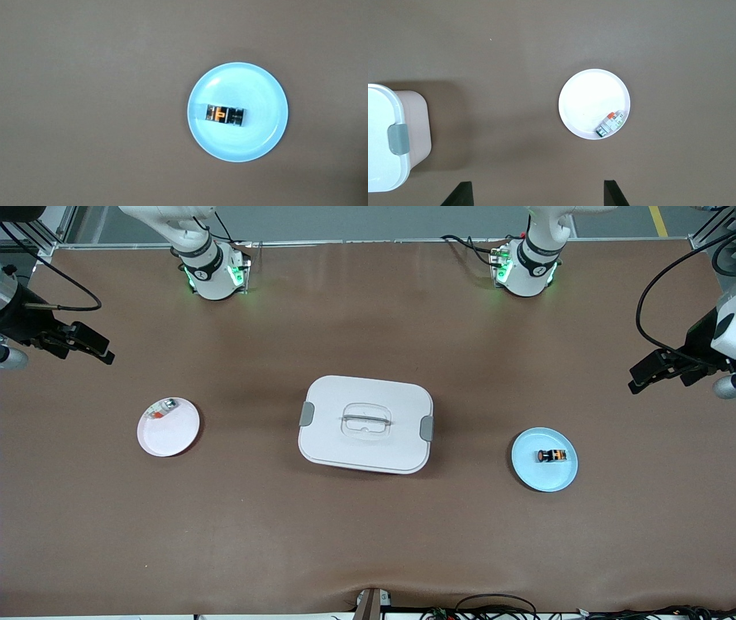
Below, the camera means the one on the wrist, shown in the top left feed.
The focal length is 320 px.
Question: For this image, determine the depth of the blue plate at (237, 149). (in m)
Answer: 0.610 m

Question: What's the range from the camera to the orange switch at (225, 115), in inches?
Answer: 22.6 in

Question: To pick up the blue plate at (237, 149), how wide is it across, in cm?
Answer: 18.8 cm

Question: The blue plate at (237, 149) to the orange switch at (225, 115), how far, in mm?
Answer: 79 mm

